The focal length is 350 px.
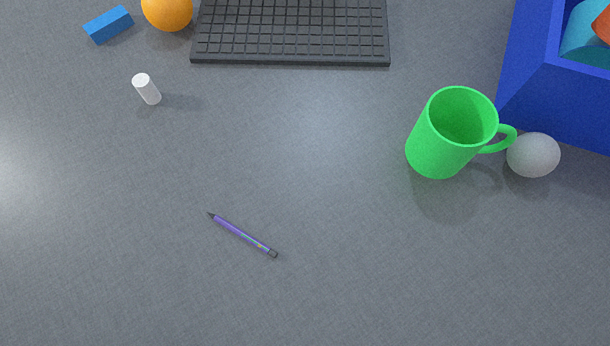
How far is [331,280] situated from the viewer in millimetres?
405

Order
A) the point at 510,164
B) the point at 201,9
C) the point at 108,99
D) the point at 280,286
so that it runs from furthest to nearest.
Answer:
the point at 201,9 → the point at 108,99 → the point at 510,164 → the point at 280,286

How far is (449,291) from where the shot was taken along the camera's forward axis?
15.68 inches

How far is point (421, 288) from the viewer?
400 millimetres

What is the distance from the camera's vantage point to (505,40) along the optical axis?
0.54m

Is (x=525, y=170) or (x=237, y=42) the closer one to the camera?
(x=525, y=170)

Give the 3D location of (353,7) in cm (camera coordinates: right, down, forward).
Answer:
(7.7, -26.2, 55.0)

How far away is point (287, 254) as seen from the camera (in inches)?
16.42

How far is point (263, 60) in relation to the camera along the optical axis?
0.52 meters

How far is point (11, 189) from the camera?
0.45 meters

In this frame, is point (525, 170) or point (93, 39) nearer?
point (525, 170)

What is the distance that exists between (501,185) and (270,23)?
40.6 centimetres

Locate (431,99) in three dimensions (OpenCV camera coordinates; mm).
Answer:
(143, -83, 392)

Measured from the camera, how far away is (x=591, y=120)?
1.378ft

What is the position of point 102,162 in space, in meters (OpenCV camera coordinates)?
(-0.273, -0.014, 0.468)

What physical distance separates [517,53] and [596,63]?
130 millimetres

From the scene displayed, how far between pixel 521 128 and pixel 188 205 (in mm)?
459

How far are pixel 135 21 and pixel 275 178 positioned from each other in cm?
36.4

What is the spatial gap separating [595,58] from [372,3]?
0.33 metres

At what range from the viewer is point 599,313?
1.271 ft

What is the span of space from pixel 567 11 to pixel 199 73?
593 mm

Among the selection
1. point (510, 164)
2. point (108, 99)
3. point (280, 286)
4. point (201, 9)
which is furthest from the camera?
point (201, 9)
